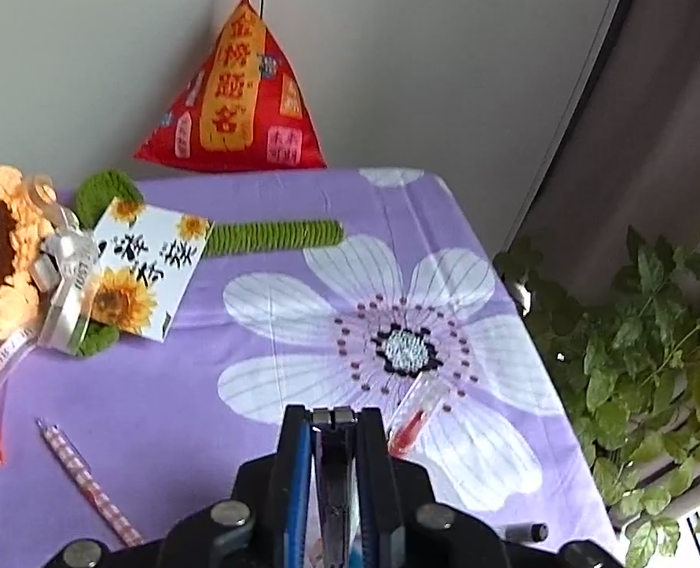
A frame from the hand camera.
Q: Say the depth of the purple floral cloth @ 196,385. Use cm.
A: ~30 cm
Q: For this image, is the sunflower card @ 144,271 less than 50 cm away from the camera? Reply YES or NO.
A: YES
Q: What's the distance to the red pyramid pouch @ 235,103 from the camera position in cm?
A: ~45 cm
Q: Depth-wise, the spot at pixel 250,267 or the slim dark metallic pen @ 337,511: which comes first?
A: the slim dark metallic pen @ 337,511
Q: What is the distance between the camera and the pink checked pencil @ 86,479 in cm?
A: ~23 cm
